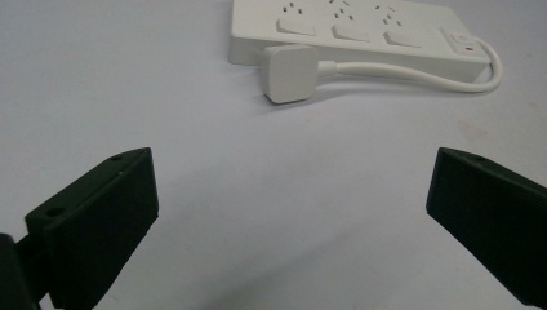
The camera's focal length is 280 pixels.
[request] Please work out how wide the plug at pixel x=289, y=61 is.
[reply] 3.7 centimetres.
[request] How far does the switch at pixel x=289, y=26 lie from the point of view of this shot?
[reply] 20.8 centimetres.
